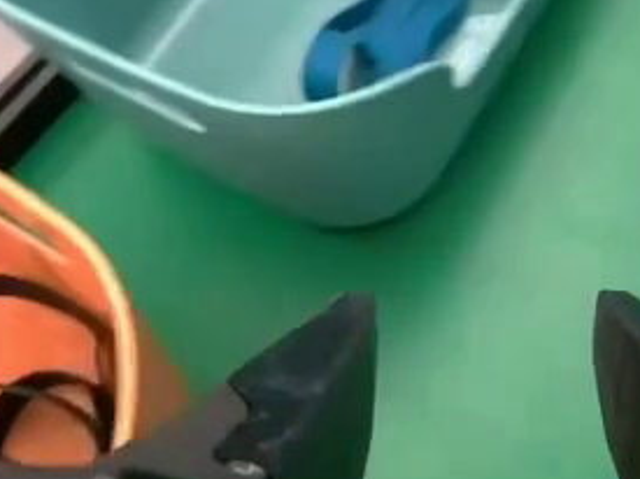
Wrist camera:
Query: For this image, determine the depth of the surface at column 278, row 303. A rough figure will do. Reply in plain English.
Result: Approximately 292 millimetres.
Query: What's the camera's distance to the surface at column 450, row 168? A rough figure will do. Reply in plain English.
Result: Somewhere near 300 millimetres.
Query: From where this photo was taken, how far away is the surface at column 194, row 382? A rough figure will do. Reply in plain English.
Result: Around 286 millimetres.
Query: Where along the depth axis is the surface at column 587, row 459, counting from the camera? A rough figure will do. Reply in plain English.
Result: 249 millimetres, roughly.
